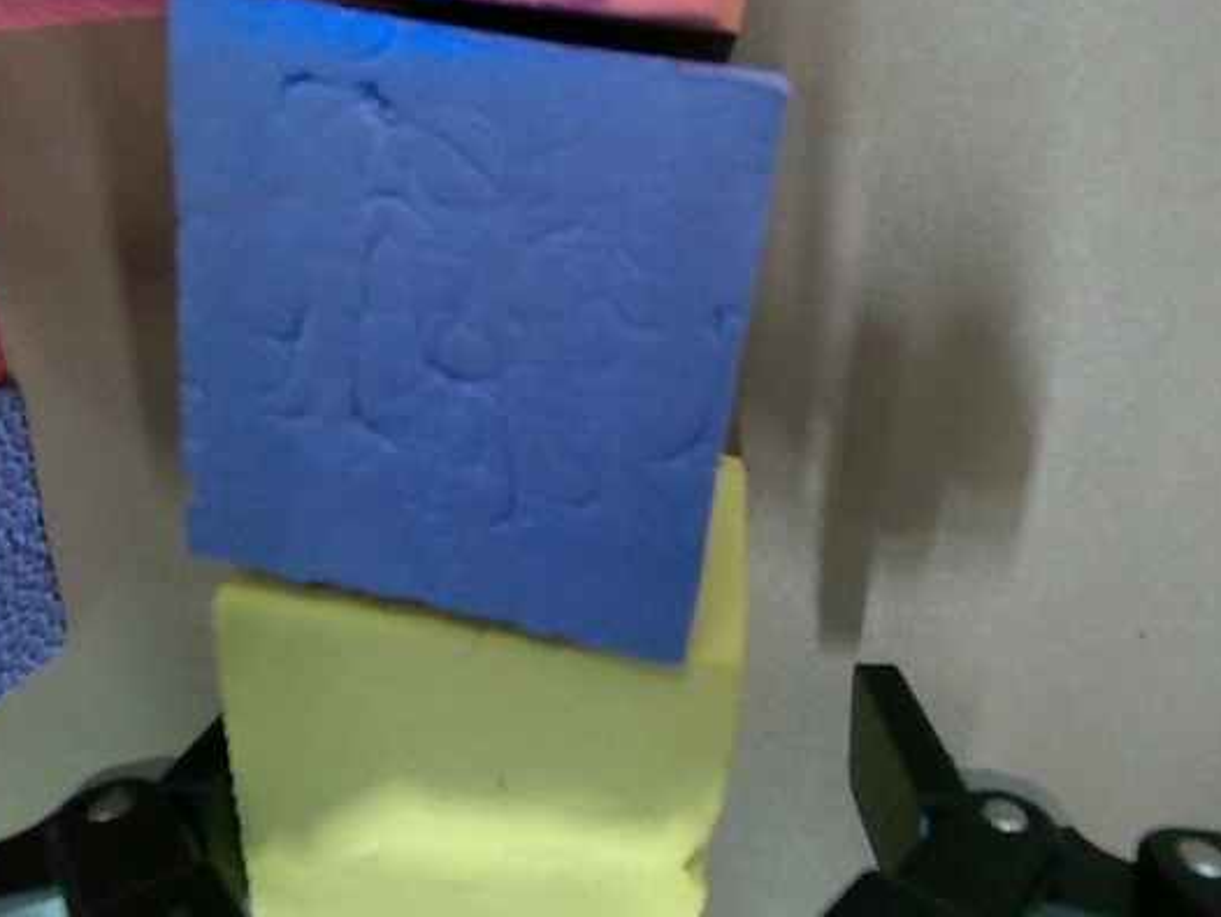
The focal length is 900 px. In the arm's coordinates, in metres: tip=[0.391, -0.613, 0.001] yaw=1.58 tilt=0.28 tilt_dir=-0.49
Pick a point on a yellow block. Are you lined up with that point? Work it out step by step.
Yellow block: pixel (479, 764)
Going straight down, the gripper lands at: (597, 680)
Offset right in the picture: about -0.003 m
Offset up in the picture: about 0.031 m (as if seen from straight overhead; perspective puts the point's pixel below the landing spot)
Picture right, in the arm's axes = (cos(yaw), sin(yaw)) = (cos(1.58), sin(1.58)) = (-0.009, 1.000)
Picture up, in the arm's axes = (-sin(yaw), cos(yaw)) = (-1.000, -0.009)
Move = offset right * picture right + offset up * picture up = -0.003 * (-0.009, 1.000) + 0.031 * (-1.000, -0.009) = (-0.031, -0.003) m
Target = tip + move = (0.391, -0.613) + (-0.031, -0.003) = (0.360, -0.616) m
Length of the move = sqrt((-0.031)^2 + (-0.003)^2) = 0.031 m
Lined up (within 0.02 m)? 0.031 >= 0.02, so no
